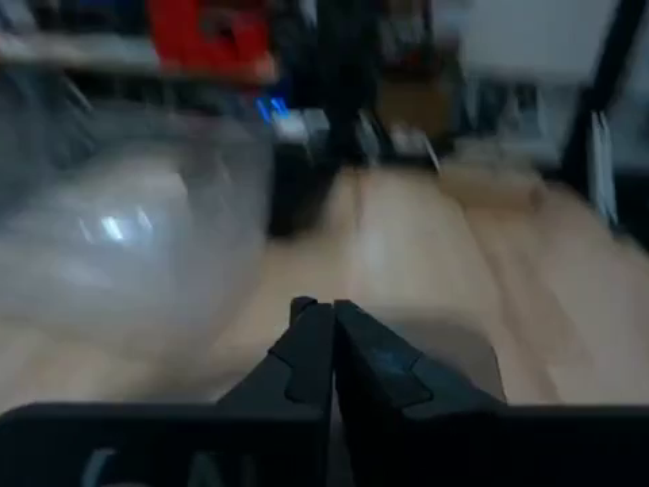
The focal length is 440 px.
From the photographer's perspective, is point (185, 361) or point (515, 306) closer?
point (185, 361)

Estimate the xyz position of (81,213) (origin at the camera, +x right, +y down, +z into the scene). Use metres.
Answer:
(-0.278, -0.035, 0.483)

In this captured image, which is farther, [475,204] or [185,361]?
[475,204]

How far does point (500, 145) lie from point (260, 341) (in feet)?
1.662

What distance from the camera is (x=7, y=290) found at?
348 mm

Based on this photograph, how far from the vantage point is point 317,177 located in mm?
514

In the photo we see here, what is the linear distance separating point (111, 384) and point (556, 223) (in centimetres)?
55.2

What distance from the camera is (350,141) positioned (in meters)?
0.724

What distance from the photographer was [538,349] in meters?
0.355

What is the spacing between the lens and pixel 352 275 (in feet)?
1.403

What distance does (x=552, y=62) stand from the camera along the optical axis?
52.8 centimetres

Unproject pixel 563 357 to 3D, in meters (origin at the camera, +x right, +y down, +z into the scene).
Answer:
(0.186, 0.089, 0.350)

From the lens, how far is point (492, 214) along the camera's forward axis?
1.957 ft

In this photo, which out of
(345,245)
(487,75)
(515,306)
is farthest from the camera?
(487,75)

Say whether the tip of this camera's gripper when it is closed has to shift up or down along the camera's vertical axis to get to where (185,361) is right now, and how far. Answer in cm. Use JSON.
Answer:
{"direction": "down", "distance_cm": 6.3}

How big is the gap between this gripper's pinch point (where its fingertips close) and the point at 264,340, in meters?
0.233

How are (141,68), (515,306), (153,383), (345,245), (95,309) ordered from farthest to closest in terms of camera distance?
1. (141,68)
2. (345,245)
3. (515,306)
4. (95,309)
5. (153,383)

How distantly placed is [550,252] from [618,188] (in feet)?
0.994

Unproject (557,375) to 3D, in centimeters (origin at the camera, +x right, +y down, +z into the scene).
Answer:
(17.3, 9.8, 33.2)

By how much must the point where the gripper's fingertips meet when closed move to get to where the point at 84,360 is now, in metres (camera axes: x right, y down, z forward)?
(-0.170, 0.061, 0.181)

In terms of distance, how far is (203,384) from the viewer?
0.284 metres

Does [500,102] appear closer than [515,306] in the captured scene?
No

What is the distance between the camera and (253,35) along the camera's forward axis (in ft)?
6.891

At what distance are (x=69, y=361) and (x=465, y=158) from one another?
61.3 centimetres

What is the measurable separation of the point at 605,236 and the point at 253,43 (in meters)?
1.953

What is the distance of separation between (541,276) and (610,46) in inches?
15.24

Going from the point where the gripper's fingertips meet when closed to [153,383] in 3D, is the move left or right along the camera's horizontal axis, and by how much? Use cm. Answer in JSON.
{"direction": "left", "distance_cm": 11.6}
